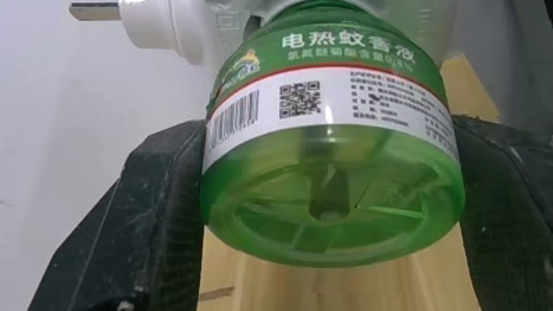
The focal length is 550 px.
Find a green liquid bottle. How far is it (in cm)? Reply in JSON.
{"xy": [331, 161], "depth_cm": 7.4}
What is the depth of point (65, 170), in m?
0.380
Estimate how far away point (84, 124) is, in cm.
41.7
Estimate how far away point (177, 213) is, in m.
0.070
